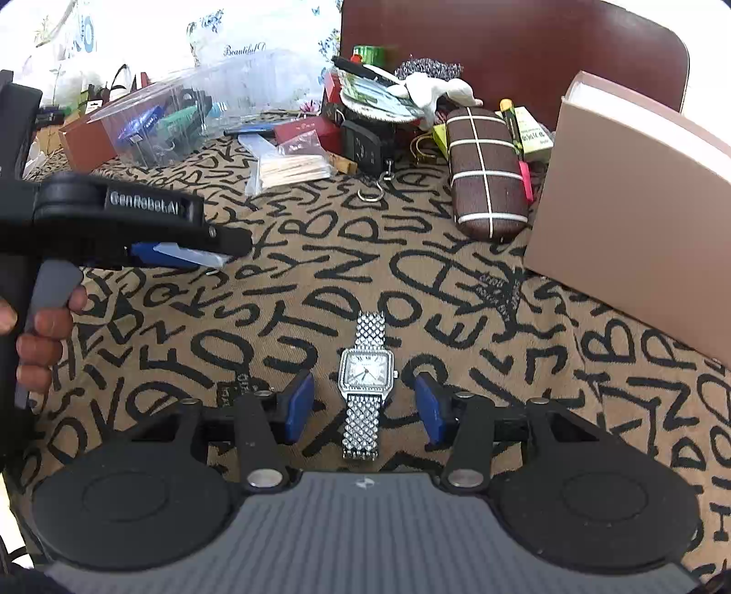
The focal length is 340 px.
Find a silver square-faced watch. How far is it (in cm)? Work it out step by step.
Location: (366, 376)
Opposite edges: (338, 383), (392, 388)
Size in the image = sqrt((392 - 338)^2 + (388 - 383)^2) = 54 px
True size ≈ 2.2 cm
Depth = focal length * true size / size in the image = 340 * 2.2 / 54 = 13.9 cm
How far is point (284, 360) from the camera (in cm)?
17.7
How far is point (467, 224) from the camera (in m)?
0.240
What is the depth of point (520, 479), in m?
0.053
